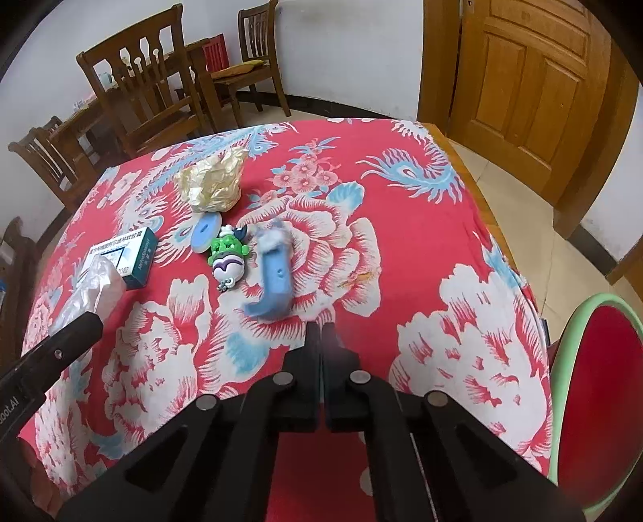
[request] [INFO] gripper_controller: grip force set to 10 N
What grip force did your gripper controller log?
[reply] 10 N
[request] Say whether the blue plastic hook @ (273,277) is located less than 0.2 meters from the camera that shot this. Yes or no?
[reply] Yes.
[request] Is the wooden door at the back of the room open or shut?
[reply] Shut
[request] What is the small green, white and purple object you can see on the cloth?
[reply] It is a small toy character figure.
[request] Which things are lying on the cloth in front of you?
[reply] Crumpled wrapper, blue disc, toy figure, curved blue object, small box, clear plastic
